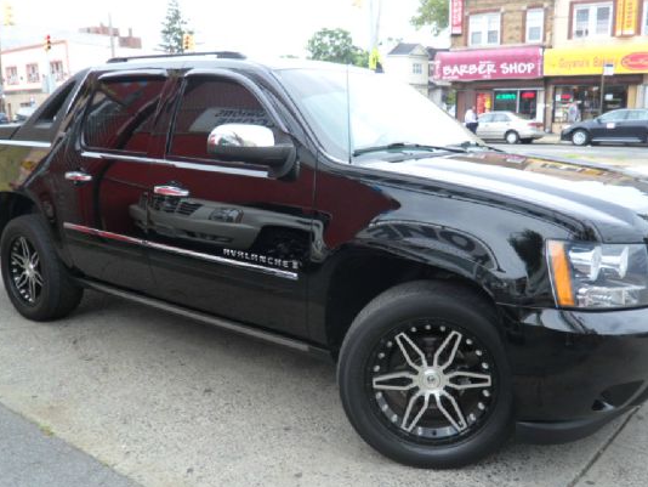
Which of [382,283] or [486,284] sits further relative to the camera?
[382,283]

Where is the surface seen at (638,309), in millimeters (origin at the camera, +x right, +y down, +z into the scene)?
(1212, 252, 2621)

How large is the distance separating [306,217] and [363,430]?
1.00m

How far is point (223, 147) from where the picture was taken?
325 centimetres

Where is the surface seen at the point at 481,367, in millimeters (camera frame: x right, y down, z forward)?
(648, 511, 2825)

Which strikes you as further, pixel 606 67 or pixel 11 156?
pixel 606 67

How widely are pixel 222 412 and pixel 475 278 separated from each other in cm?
159

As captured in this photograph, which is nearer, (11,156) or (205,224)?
(205,224)

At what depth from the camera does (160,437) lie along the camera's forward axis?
10.8 ft

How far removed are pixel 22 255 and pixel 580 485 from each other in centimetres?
397

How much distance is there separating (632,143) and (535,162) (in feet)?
77.3

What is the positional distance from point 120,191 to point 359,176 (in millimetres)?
1686

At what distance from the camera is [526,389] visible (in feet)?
8.81

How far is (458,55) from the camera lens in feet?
110

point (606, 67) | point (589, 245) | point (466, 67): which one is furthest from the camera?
point (466, 67)

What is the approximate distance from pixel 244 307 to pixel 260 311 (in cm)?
12

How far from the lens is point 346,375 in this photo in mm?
3014

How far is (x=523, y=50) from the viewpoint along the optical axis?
105 feet

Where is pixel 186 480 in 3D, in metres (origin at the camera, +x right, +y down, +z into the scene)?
(-0.58, 1.00, 2.92)

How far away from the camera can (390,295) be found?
9.84 feet

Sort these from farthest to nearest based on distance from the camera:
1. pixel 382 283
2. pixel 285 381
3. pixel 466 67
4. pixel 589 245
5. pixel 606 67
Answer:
pixel 466 67
pixel 606 67
pixel 285 381
pixel 382 283
pixel 589 245

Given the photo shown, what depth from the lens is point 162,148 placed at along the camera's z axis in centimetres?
391

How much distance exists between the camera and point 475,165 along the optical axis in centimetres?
334
